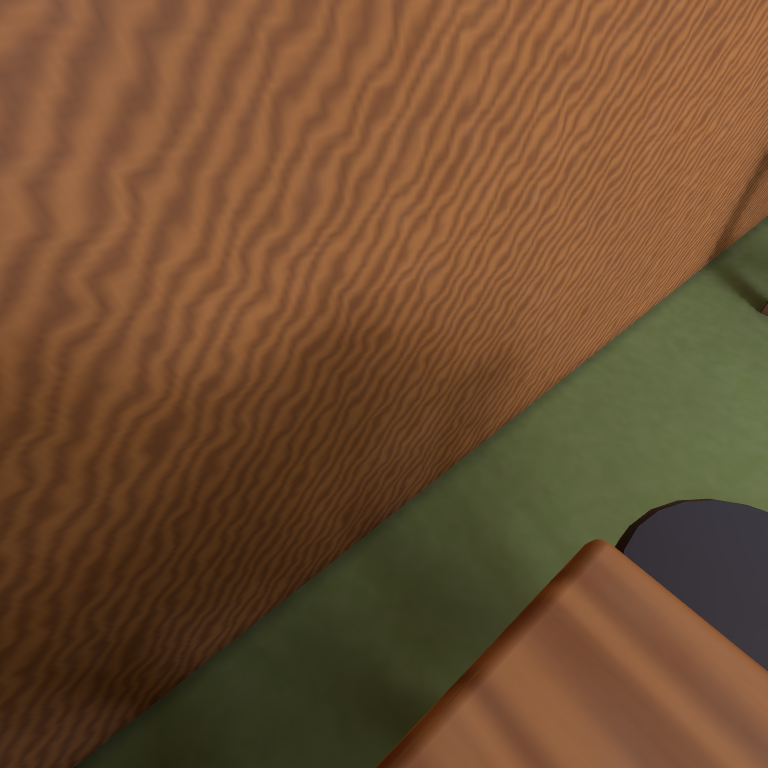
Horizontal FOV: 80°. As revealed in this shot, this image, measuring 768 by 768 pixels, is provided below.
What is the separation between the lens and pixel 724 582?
48.8 centimetres

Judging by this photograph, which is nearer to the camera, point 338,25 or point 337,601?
point 338,25

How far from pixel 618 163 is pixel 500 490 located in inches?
29.52

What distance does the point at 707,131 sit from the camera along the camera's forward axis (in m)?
1.043

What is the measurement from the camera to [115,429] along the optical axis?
48.3 cm

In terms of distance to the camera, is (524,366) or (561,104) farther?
(524,366)

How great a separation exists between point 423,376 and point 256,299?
1.309 ft

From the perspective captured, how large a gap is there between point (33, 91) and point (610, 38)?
0.721 m

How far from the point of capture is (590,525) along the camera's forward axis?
3.445 feet

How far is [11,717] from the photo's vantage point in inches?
24.68

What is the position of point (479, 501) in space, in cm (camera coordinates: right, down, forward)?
(23.4, 28.8, 110.7)

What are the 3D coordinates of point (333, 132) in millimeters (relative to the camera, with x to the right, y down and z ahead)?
(-51, -253, 455)

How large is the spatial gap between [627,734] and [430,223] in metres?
0.564

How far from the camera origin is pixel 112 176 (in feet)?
1.170

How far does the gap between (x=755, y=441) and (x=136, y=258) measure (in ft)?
4.735

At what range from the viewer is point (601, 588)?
243 millimetres

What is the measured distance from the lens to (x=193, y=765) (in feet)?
2.608

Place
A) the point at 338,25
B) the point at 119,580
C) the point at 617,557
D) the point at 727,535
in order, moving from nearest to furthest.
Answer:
the point at 617,557 < the point at 338,25 < the point at 727,535 < the point at 119,580

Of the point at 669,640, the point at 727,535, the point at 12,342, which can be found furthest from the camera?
the point at 727,535

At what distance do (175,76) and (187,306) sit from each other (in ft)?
0.645

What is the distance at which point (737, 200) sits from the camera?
151.1cm

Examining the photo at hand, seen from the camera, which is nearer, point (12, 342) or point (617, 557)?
point (617, 557)

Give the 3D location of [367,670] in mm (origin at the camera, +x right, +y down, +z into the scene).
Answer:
(-32, 556, 878)
